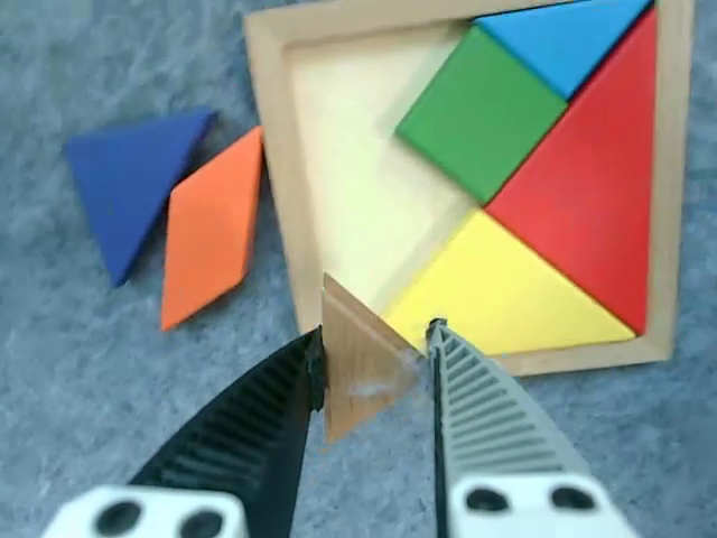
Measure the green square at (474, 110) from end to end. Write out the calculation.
Physical size ≈ 3.4 cm
Edge pixels: (433, 78), (528, 153)
Size in pixels = √((528 − 433)² + (153 − 78)²) = 121 px
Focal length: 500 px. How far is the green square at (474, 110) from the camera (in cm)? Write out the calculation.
Depth = focal length × physical size ÷ size in pixels = 500 × 3.4 ÷ 121 = 14.0 cm
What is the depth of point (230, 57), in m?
0.150
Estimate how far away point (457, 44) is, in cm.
14.0
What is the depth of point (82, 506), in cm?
7.3
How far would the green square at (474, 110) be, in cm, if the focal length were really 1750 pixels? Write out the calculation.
Depth = focal length × physical size ÷ size in pixels = 1750 × 3.4 ÷ 121 = 49.2 cm
